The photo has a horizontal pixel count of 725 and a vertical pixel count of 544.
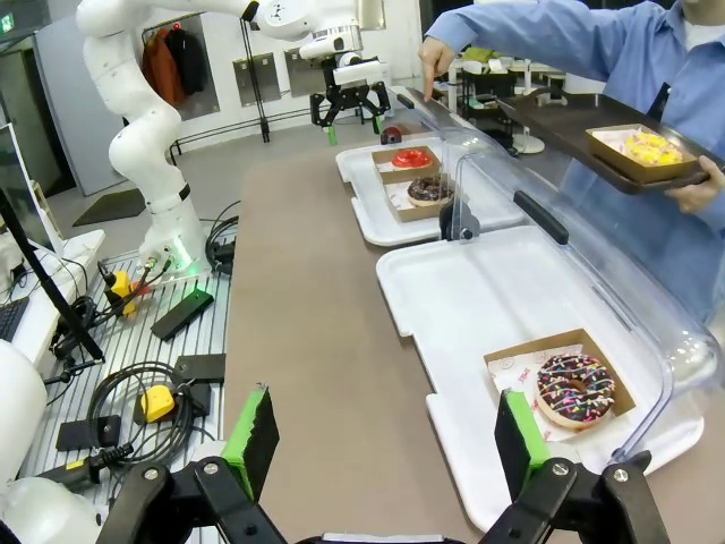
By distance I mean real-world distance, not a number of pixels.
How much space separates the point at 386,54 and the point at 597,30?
13.249ft

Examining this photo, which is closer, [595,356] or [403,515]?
[403,515]

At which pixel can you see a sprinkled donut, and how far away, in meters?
(576, 390), 0.390 meters

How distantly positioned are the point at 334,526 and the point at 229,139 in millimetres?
4628

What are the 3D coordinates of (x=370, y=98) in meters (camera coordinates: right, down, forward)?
(0.015, -0.355, 0.741)

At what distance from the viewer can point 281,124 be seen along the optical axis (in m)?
4.360

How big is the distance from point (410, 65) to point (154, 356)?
170.15 inches

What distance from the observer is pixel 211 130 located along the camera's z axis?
4167 mm

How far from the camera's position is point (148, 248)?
3.046 ft

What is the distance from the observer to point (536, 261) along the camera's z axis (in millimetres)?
625

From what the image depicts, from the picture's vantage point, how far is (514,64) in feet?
9.561

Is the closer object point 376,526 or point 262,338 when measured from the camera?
point 376,526

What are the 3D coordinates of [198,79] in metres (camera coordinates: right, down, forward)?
(-1.746, -2.145, 3.759)

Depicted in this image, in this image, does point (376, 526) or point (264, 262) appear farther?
point (264, 262)

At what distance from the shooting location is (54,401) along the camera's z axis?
669mm

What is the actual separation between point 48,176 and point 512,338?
5.231 metres

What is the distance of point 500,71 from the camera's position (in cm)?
277.9

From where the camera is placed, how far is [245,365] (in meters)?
0.533
